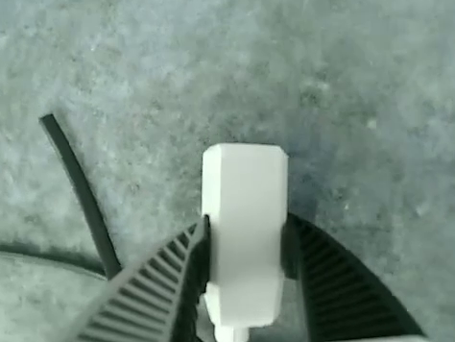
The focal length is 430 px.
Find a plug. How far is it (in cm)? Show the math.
Pixel: (245, 216)
Edge pixels: (211, 244), (282, 244)
Size in pixels = 282 - 211 = 71 px
Actual size: about 2.0 cm
Distance = focal length * actual size / size in pixels = 430 * 2.0 / 71 = 12.1 cm
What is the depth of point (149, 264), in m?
0.103
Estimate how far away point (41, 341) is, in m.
0.146
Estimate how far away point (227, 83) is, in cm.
14.0
